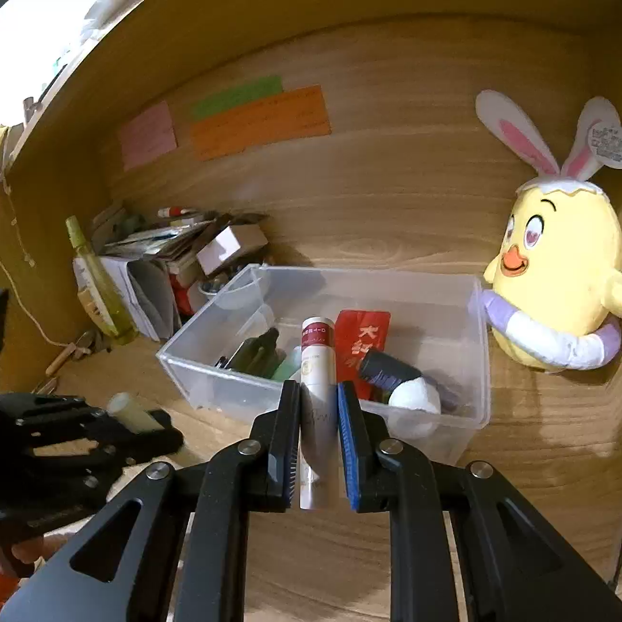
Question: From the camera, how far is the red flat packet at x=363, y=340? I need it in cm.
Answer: Maybe 26.9 centimeters.

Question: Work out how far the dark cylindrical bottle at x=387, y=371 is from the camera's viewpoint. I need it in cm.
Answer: It's about 21.0 centimeters away.

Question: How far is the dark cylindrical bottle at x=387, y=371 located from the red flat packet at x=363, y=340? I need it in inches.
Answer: About 2.5 inches.

